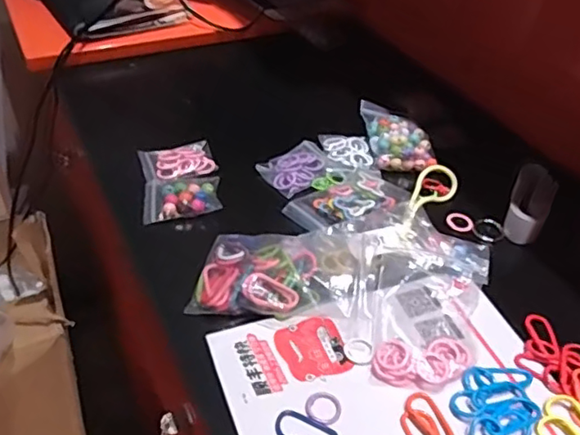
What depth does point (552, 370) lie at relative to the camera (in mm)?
457

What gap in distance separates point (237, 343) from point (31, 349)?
1.307 feet

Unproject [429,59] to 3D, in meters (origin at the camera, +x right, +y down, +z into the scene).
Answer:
(0.194, -0.221, 0.823)

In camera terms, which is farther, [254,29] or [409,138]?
[254,29]

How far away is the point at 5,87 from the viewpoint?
1.05 m

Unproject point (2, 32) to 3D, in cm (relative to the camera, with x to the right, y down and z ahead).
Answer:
(-49.4, -31.8, 101.4)

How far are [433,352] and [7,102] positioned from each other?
95.2 cm

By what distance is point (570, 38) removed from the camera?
65.1 cm

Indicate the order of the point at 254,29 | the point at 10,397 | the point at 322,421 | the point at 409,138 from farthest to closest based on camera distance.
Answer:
the point at 254,29 → the point at 10,397 → the point at 409,138 → the point at 322,421

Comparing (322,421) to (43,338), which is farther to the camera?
(43,338)

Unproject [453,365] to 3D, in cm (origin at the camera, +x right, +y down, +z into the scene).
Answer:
(12.5, 11.2, 44.9)

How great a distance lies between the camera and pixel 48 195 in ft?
2.85

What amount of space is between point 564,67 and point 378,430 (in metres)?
0.47

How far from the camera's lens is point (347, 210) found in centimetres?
57.3

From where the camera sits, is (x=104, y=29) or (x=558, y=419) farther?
(x=104, y=29)

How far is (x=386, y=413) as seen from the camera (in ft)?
1.39

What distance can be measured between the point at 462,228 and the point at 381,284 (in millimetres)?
135

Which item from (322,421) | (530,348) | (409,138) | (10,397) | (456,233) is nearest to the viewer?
(322,421)

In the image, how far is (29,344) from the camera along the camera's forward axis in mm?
736

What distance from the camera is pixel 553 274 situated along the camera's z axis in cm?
55.2

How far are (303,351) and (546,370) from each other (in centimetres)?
18.8

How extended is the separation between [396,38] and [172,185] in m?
0.45

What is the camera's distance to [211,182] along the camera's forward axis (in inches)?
23.63
